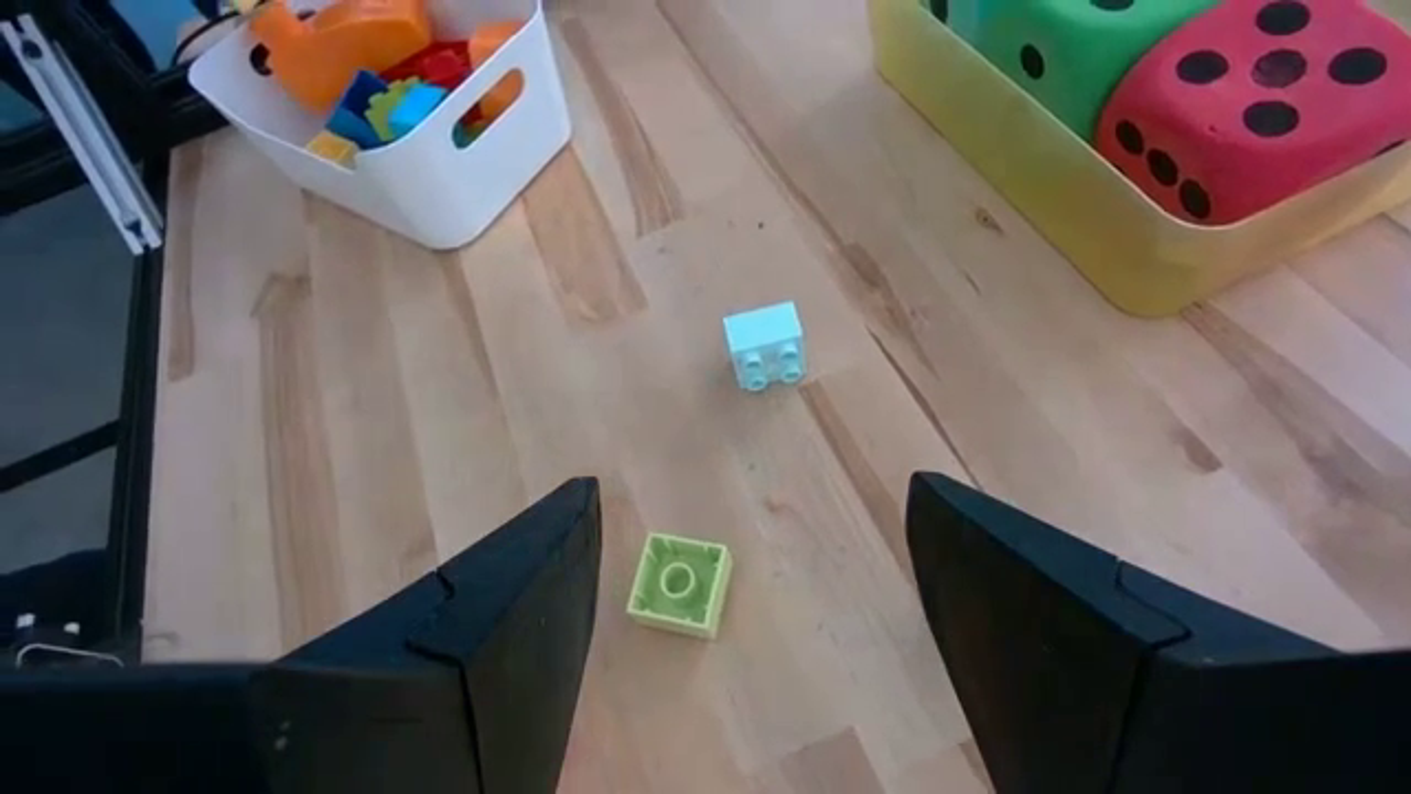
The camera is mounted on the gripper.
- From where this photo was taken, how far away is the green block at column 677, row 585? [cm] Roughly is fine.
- 27cm
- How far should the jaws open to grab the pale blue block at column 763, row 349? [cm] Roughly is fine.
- 3cm
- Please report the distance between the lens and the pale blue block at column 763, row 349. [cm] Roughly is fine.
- 31cm
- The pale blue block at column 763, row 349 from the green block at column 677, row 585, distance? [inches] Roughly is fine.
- 4in
